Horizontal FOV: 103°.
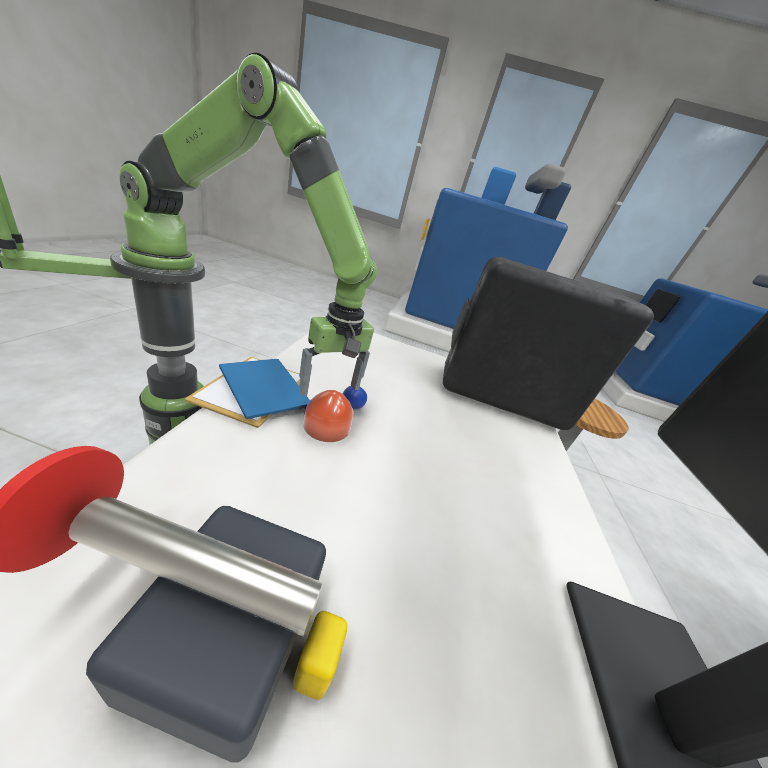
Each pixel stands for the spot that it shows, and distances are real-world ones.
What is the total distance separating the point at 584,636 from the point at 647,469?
256.0cm

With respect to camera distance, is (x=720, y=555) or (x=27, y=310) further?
(x=27, y=310)

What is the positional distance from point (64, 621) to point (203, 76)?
5.73 meters

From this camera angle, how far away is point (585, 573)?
510mm

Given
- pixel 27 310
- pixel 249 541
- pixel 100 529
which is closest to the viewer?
pixel 100 529

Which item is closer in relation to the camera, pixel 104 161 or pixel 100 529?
pixel 100 529

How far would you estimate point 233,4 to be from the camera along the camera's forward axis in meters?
3.45

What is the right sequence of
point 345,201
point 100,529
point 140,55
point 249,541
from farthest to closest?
point 140,55
point 345,201
point 249,541
point 100,529

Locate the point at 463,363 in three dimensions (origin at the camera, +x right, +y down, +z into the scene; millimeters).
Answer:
(221, -57, 850)

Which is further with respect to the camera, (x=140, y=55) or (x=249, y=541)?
(x=140, y=55)

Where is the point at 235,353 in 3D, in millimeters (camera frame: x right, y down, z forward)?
(-1057, -217, 2177)

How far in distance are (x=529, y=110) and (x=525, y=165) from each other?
48.0 centimetres

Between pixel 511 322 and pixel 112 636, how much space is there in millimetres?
834

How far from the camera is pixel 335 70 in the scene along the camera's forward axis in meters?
3.42

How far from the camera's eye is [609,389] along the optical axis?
132.17 inches

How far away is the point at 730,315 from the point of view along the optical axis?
267.2 centimetres

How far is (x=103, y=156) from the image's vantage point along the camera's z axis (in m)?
3.19

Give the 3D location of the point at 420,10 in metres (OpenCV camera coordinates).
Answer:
(0.376, -3.844, 3.147)

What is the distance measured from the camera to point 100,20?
281.4cm

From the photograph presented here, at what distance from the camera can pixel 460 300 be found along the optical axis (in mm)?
3049

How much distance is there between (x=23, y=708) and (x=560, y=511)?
751 millimetres

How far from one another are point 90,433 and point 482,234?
302.3 centimetres

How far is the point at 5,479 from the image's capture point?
3.610ft
